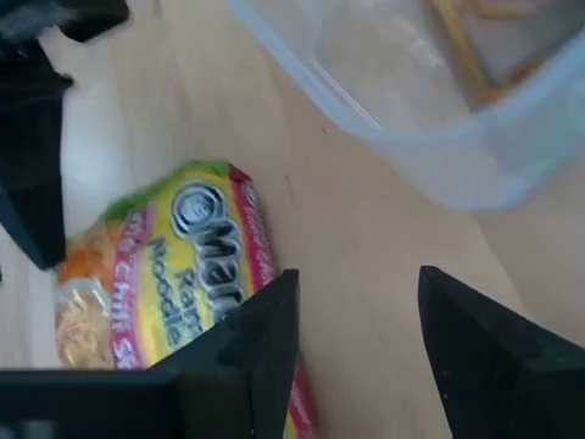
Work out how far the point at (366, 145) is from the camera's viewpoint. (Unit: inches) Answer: 6.3
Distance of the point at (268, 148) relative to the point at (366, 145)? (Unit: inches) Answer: 1.9
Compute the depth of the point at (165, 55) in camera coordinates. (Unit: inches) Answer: 9.4
